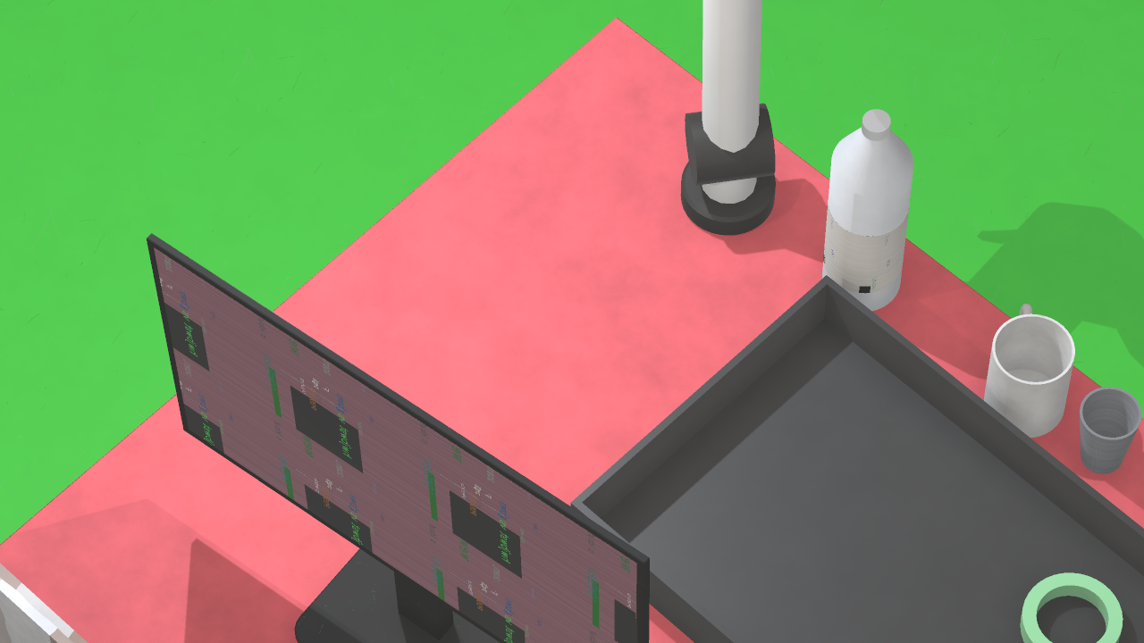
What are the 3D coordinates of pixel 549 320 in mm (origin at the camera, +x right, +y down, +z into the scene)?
(-25, -2, 4301)

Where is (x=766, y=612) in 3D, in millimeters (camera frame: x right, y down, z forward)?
(207, 309, 4101)

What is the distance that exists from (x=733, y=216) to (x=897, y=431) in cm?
31.7

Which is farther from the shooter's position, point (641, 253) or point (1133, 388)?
point (1133, 388)

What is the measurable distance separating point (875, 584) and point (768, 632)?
129mm

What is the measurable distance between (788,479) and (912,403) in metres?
0.17

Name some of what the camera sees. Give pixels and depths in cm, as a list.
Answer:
- cup (1107,428): 419.3 cm
- mug (1030,371): 425.3 cm

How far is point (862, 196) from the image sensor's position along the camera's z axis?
410.5 cm

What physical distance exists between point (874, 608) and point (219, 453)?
28.12 inches

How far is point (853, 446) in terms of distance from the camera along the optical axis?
4.21 metres

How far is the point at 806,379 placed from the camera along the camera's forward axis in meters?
4.25

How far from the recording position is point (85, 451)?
5208 millimetres

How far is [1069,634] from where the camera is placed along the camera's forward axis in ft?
13.39

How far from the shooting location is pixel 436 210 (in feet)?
14.37

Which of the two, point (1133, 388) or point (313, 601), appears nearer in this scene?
point (313, 601)

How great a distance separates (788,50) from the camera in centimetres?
554.5

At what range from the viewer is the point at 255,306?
3722 mm
